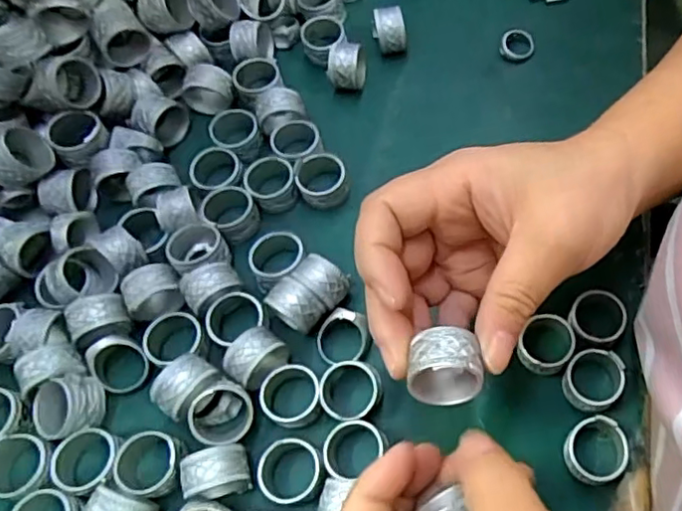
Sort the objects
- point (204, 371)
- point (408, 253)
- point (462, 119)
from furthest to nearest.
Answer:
point (462, 119) → point (204, 371) → point (408, 253)

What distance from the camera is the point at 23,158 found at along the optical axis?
373 millimetres

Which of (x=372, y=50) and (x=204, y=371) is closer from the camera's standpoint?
(x=204, y=371)

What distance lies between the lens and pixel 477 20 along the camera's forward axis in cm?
39.6

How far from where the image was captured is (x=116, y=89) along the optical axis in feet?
1.240

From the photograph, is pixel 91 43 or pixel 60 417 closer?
pixel 60 417

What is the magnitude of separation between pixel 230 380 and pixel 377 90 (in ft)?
0.641

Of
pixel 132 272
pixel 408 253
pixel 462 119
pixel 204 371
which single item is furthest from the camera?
pixel 462 119

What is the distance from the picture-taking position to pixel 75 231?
1.173 ft

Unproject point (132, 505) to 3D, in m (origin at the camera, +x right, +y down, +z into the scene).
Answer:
(-0.083, 0.105, 0.282)

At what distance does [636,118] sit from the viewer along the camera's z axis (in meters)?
0.238

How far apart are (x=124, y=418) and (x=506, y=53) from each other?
29.8 centimetres

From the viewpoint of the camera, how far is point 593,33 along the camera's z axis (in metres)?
0.378

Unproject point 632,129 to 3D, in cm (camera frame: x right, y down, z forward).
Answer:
(12.2, -5.3, 23.4)

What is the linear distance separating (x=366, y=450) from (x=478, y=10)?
0.292m

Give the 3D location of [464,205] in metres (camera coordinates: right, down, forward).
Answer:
(0.048, -0.019, 0.227)

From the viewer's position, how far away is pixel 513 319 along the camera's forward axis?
0.713ft

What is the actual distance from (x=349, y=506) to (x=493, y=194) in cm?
12.5

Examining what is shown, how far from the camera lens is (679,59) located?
263 millimetres

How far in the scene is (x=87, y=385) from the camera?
1.040ft

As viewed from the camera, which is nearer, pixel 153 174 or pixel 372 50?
pixel 153 174

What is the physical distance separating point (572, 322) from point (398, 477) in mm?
118

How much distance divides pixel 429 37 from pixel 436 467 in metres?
0.278
